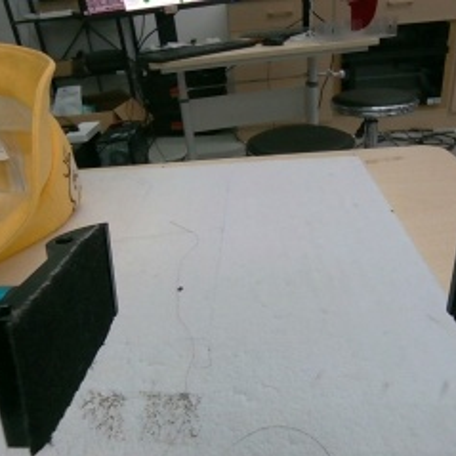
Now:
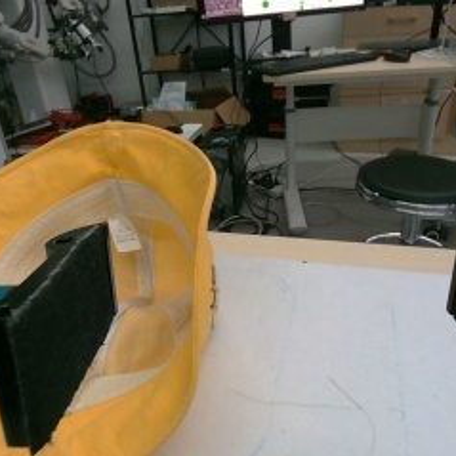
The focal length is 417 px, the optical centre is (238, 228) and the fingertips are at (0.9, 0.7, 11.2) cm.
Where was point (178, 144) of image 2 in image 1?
[27, 54]
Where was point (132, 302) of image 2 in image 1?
out of view
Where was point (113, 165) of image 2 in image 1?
out of view
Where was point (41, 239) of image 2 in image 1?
out of view
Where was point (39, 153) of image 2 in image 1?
out of view
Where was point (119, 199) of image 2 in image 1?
out of view
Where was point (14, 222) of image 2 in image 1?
out of view
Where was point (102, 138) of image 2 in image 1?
out of view
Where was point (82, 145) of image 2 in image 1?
out of view
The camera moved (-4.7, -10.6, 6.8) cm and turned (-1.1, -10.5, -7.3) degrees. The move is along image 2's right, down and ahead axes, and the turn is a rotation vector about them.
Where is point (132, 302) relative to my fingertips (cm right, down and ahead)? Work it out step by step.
Same point in image 1: out of view, so can't triangulate
Depth ≈ 32.0 cm
Right of the camera = (x − centre x) × depth / focal length = (132 − 238) × 32.0 / 417 = -8.1 cm
Down from the camera = (y − centre y) × depth / focal length = (302 − 228) × 32.0 / 417 = 5.7 cm
Offset = (right, down, depth) − fingertips = (-8.1, 5.7, 32.0) − (0.9, 0.7, 11.2) = (-9.0, 5.0, 20.8) cm
Between the fingers? no
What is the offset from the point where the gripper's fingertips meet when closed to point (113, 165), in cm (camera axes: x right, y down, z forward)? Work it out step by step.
Same point in image 1: out of view, so can't triangulate
Depth ≈ 30.6 cm
Right of the camera = (x − centre x) × depth / focal length = (113 − 238) × 30.6 / 417 = -9.2 cm
Down from the camera = (y − centre y) × depth / focal length = (165 − 228) × 30.6 / 417 = -4.6 cm
Offset = (right, down, depth) − fingertips = (-9.2, -4.6, 30.6) − (0.9, 0.7, 11.2) = (-10.1, -5.3, 19.4) cm
Between the fingers? no
